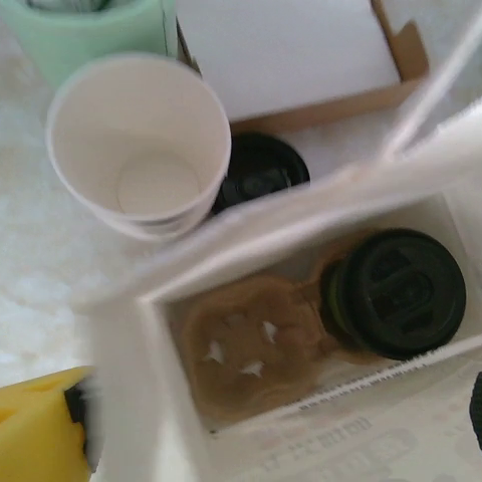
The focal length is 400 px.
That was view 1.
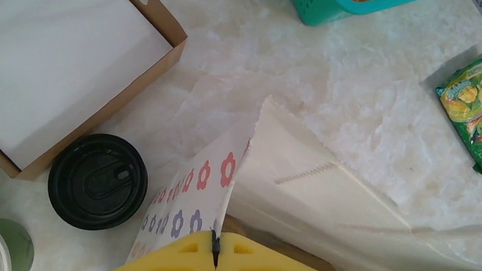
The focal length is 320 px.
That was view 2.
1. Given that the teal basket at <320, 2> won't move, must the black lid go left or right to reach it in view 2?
right
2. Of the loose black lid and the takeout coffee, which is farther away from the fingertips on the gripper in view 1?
loose black lid
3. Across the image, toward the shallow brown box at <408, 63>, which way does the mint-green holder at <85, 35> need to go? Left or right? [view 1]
right
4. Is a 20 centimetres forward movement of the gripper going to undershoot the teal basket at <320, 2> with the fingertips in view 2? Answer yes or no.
yes
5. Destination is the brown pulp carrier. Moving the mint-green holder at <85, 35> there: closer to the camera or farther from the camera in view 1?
farther
